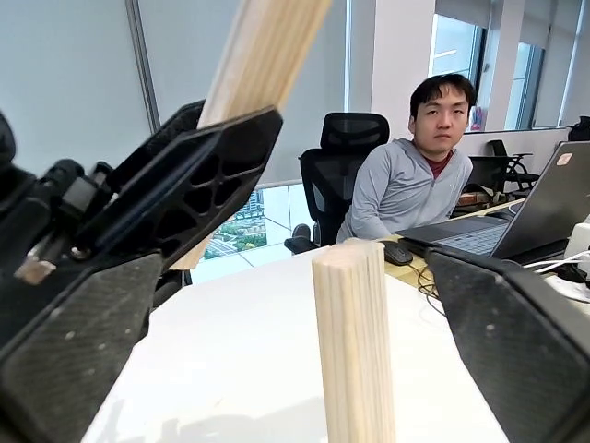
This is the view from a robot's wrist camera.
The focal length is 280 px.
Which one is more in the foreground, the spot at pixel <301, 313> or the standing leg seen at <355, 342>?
standing leg seen at <355, 342>
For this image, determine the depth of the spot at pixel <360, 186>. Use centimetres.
100.8
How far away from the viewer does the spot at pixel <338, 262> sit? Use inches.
4.6
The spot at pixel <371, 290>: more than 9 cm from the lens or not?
yep
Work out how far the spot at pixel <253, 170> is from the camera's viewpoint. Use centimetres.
9.7
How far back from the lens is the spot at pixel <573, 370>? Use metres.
0.045
